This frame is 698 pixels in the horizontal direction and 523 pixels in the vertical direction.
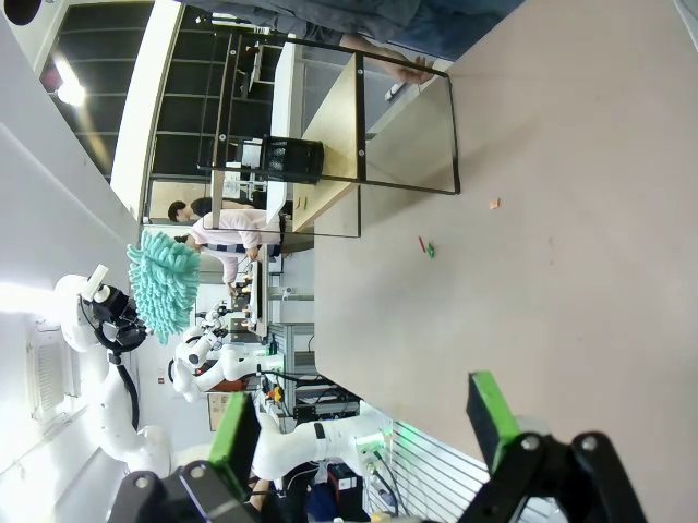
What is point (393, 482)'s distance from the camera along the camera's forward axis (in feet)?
3.222

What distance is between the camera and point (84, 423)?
3.006m

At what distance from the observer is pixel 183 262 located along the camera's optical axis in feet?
1.676

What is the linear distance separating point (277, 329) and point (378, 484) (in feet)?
5.633

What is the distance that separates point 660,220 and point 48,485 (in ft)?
11.426

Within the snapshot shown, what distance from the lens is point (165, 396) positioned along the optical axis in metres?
5.279

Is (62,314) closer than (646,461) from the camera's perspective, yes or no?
No

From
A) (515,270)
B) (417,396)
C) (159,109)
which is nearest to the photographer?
(515,270)

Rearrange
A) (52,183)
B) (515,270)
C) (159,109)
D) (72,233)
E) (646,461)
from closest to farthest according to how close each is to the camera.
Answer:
(646,461) < (515,270) < (52,183) < (72,233) < (159,109)

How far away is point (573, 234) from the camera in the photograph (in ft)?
1.166

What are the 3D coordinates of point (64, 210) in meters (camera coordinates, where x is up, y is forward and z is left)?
(0.511, 2.735, 2.463)

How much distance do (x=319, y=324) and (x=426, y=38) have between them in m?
0.879

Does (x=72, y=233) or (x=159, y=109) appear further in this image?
(x=159, y=109)

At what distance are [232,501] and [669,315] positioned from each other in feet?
1.108

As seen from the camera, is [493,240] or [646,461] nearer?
[646,461]

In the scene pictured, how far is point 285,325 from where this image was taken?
2.619m

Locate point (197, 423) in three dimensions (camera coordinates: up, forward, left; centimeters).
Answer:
(-236.8, 541.9, 233.9)

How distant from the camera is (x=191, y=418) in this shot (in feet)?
17.695

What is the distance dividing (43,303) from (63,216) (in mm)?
808

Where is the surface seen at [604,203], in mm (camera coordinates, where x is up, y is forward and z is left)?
(63, 315, -243)

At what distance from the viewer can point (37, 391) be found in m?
2.153

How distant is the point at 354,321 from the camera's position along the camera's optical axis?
934 mm

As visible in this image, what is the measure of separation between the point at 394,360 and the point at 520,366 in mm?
340
